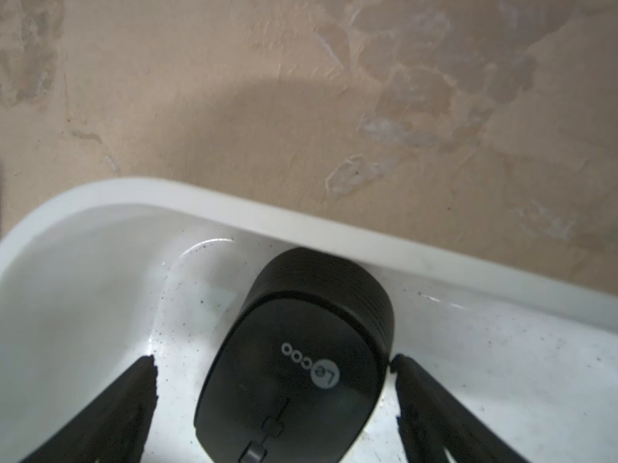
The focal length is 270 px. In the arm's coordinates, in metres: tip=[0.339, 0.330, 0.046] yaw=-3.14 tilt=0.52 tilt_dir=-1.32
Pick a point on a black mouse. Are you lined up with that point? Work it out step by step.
Black mouse: at (296, 374)
Where the gripper would land: (276, 375)
Offset right in the picture ≈ 0.008 m
Offset up in the picture ≈ 0.004 m
Picture right, in the arm's axes = (cos(yaw), sin(yaw)) = (cos(-3.14), sin(-3.14)) = (-1.000, -0.002)
Picture up, in the arm's axes = (-sin(yaw), cos(yaw)) = (0.002, -1.000)
Move = offset right * picture right + offset up * picture up = 0.008 * (-1.000, -0.002) + 0.004 * (0.002, -1.000) = (-0.008, -0.004) m
New position = tip + move = (0.339, 0.330) + (-0.008, -0.004) = (0.331, 0.326) m
Length of the move = sqrt((-0.008)^2 + (-0.004)^2) = 0.009 m
Lined up (within 0.02 m)? 0.009 < 0.02, so yes
